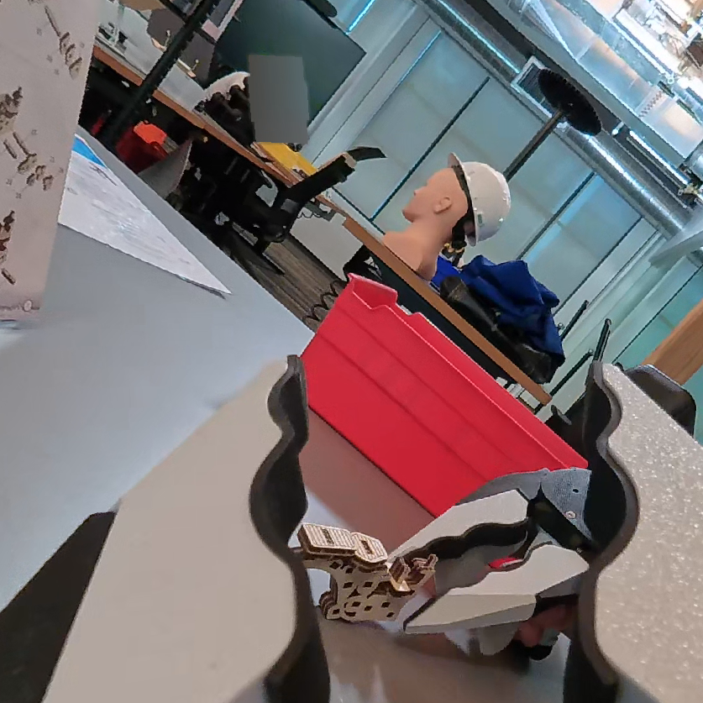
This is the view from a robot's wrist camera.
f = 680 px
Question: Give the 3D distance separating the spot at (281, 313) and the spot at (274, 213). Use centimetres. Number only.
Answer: 339.9

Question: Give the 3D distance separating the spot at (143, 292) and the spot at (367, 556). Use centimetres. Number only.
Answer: 29.7

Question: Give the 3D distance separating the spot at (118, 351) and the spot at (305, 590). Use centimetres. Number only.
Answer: 34.2

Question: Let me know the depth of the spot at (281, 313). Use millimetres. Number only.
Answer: 773

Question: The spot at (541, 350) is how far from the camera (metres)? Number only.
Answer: 1.892

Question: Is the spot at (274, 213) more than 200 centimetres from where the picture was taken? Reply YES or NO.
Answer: YES

